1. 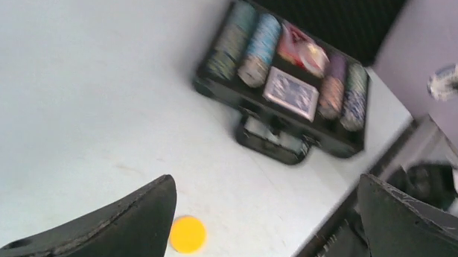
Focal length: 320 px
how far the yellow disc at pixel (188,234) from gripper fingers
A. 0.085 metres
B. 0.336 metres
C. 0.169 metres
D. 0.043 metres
B
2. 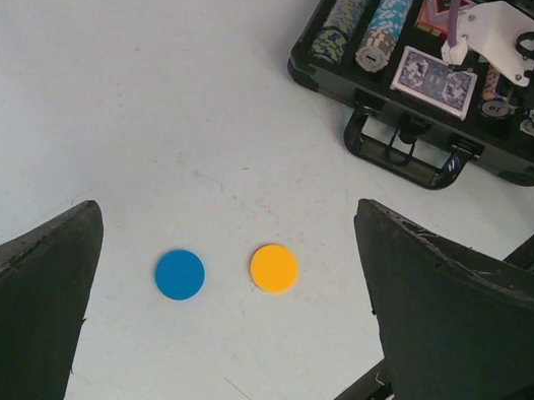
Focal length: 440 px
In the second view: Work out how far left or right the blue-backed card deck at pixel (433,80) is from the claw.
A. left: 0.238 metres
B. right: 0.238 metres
B
